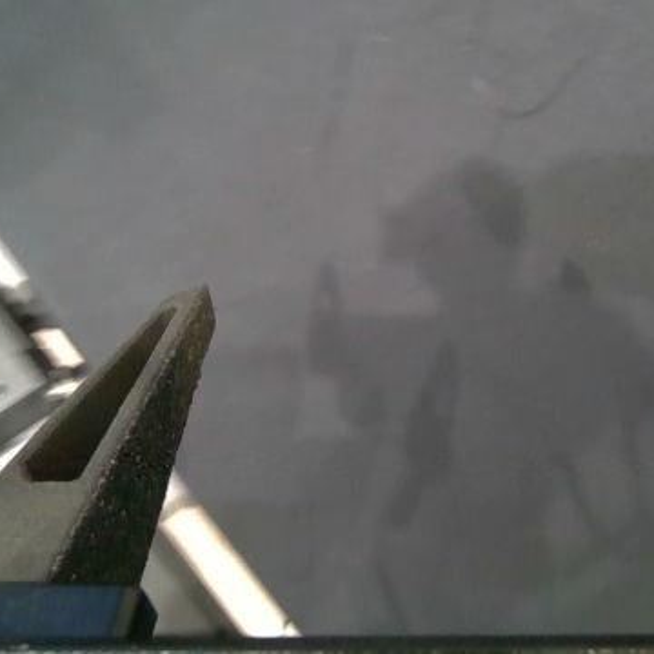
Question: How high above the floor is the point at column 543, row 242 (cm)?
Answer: 0.0

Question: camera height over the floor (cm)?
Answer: 25.4

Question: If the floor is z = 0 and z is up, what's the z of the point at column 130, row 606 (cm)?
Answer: 20.4

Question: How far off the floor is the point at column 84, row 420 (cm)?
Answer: 18.0

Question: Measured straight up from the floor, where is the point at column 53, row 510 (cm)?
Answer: 19.6

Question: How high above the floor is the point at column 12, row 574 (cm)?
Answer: 20.4

